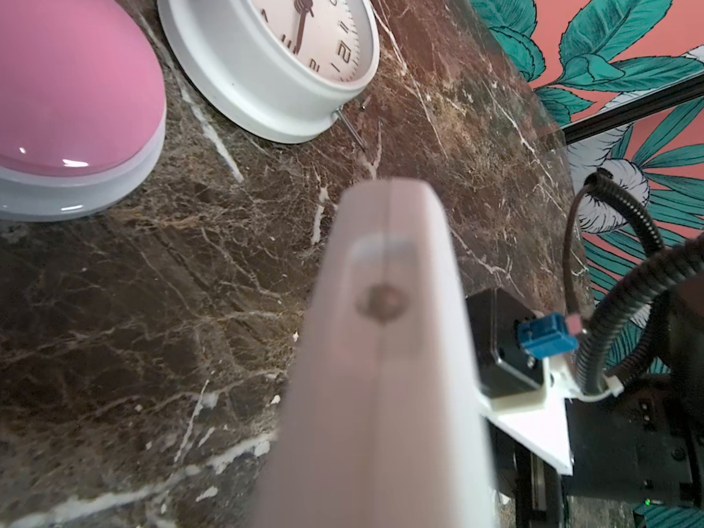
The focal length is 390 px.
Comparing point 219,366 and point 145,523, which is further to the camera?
point 219,366

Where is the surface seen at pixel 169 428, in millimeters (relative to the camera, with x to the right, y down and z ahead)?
(-73, 62, 174)

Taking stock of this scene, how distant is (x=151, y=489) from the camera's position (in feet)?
0.546

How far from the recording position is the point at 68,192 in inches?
5.71

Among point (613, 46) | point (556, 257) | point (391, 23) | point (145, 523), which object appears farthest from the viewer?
point (613, 46)

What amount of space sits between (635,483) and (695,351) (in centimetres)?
7.5

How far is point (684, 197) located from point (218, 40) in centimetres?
87.2

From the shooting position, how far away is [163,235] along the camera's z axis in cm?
18.3

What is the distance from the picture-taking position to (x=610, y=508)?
1.744 ft

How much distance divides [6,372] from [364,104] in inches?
9.88

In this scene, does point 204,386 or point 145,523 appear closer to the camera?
point 145,523

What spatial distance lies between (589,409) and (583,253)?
2.170 ft

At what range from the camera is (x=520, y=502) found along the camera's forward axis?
18.6cm

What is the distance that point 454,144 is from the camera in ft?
1.322

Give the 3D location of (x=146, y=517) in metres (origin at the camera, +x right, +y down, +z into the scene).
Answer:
(-0.075, 0.088, 0.164)

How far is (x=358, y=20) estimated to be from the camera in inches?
9.24

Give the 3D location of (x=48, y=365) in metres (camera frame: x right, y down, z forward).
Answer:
(-0.103, 0.032, 0.150)

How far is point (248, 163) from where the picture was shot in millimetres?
219

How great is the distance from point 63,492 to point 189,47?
17.3 cm

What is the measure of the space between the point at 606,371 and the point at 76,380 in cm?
22.7

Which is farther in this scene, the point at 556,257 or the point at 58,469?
the point at 556,257

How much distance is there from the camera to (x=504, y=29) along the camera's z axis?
24.16 inches

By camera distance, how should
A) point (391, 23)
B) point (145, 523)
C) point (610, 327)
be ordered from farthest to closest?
point (391, 23)
point (145, 523)
point (610, 327)
